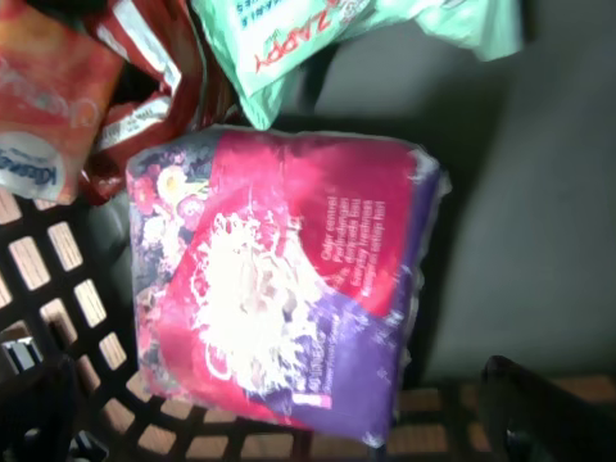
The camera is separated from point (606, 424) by 6.7 centimetres.
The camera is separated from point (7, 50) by 15.3 centimetres.
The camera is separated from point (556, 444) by 7.3 centimetres.
